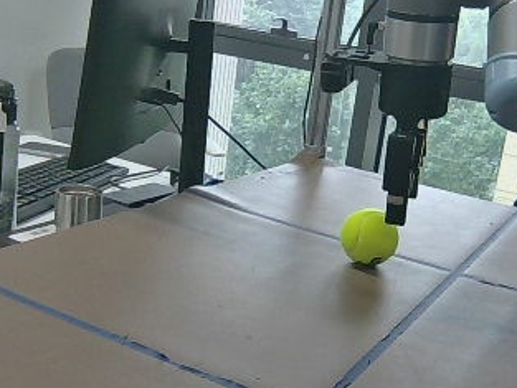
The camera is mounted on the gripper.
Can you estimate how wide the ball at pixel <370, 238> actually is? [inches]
2.6 in
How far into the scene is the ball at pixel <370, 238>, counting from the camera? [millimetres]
878 mm
